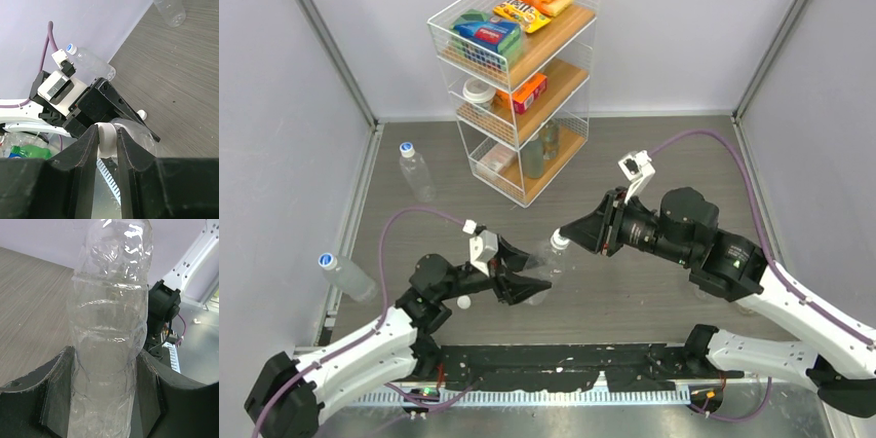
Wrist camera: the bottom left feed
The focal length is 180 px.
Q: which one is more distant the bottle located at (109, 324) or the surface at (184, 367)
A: Farther: the surface at (184, 367)
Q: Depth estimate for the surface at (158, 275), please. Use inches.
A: It's about 28.9in away.
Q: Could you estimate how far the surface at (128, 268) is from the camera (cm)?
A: 11.5cm or so.
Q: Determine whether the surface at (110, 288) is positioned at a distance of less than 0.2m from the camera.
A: Yep.
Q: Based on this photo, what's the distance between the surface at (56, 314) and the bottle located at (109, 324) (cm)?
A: It comes to 40.9cm.
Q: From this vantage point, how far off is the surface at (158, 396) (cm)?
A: It's about 8.1cm away.
